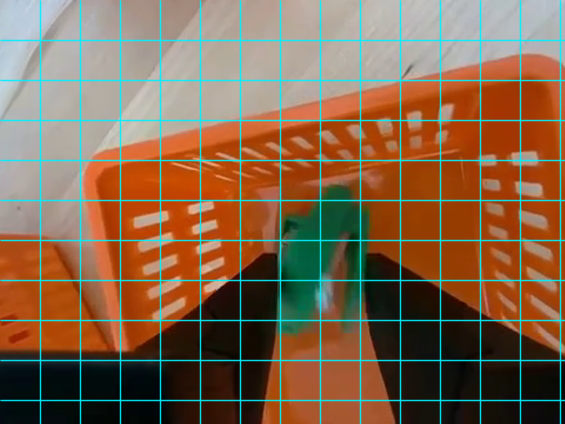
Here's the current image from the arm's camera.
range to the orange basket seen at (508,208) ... 11.0 centimetres.
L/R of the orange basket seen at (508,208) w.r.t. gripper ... Right.
